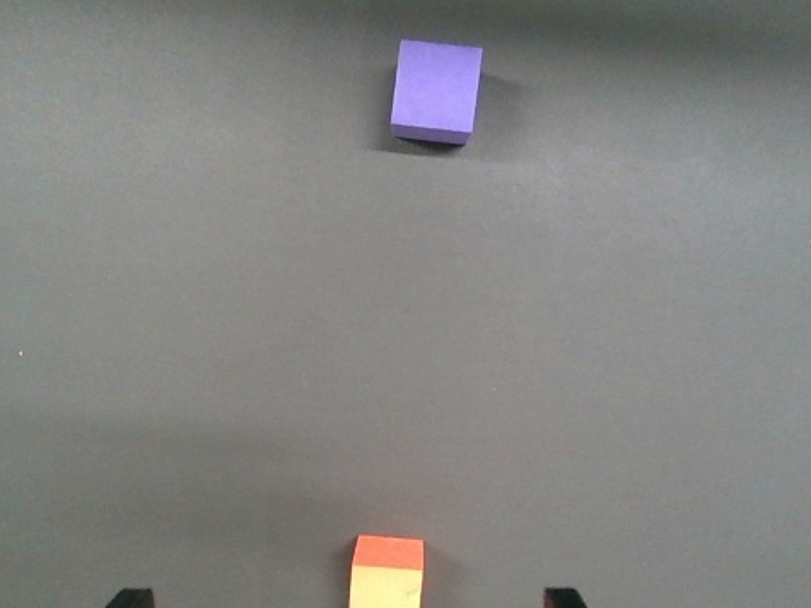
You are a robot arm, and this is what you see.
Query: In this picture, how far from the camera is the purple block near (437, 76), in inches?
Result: 19.0 inches
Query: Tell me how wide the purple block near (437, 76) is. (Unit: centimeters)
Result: 6.2 centimeters
